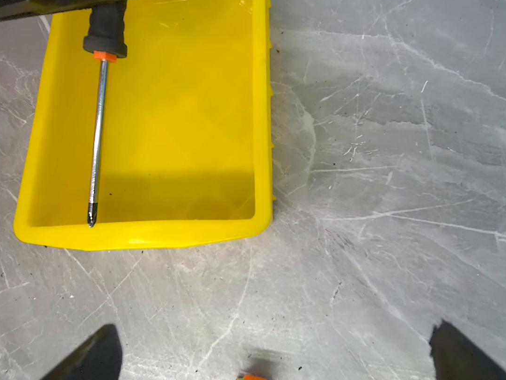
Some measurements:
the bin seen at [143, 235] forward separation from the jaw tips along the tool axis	9.9 centimeters
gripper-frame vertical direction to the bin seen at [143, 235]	down
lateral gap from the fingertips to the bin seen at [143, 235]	left 8.8 centimeters
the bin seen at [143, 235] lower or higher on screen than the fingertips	higher
